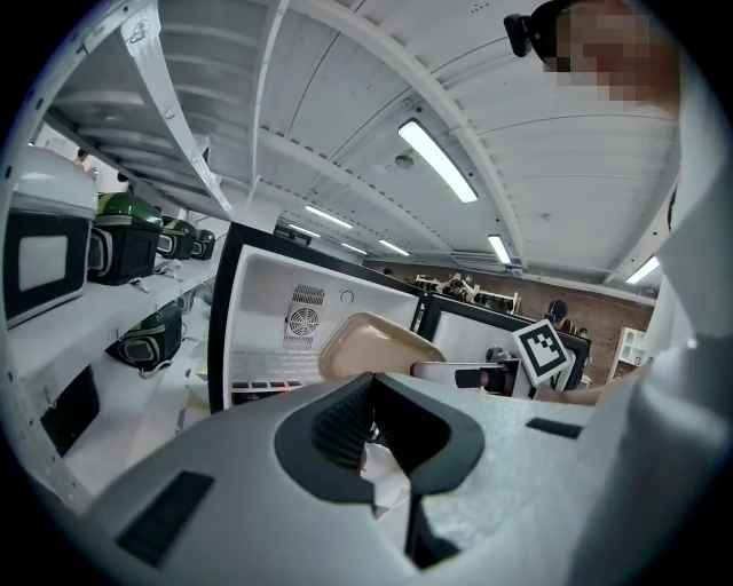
Measured from the camera, the spot at (354, 179) is 2.61m away.
The spot at (316, 218) appears at a camera distance of 4.32m.
The depth of the spot at (381, 218) is 3.80m.
In this image, the depth of the spot at (332, 247) is roughly 4.85m.
From the viewpoint of this photo, the spot at (258, 323) is 0.39m away.
The camera sees the spot at (345, 212) at a depth of 4.08m.
The spot at (340, 357) appears at a camera distance of 0.25m.
